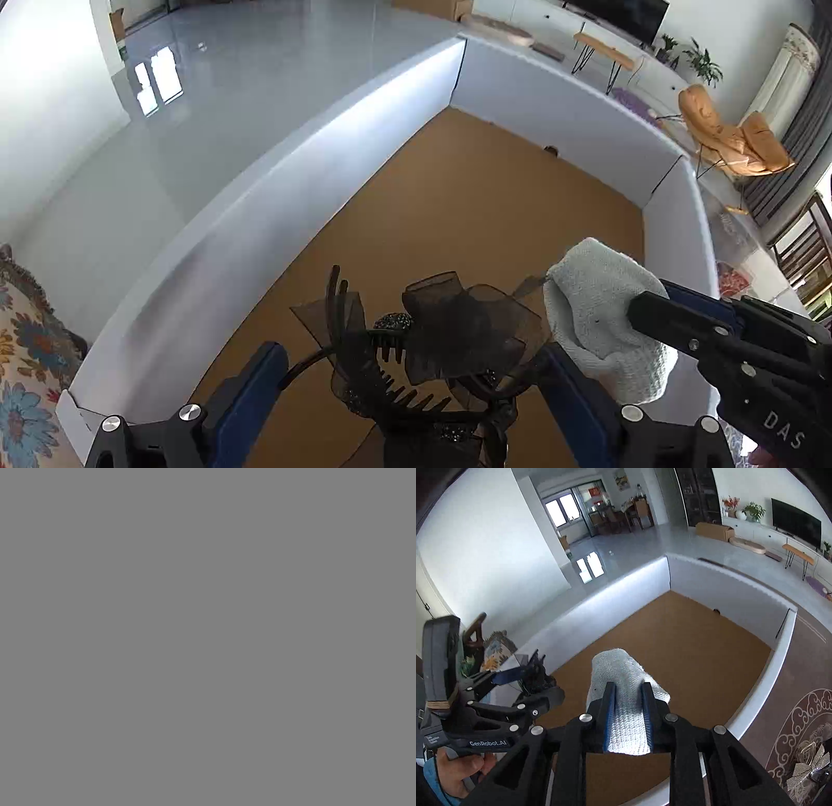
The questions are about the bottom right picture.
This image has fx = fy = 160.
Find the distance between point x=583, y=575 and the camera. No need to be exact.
208 centimeters
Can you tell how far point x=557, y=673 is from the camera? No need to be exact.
29 centimeters
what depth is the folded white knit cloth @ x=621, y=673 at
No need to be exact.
12 centimeters
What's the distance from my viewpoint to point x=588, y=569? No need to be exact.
221 centimeters
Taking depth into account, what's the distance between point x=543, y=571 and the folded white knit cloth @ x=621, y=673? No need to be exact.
197 centimeters
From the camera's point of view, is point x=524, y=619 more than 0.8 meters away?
yes
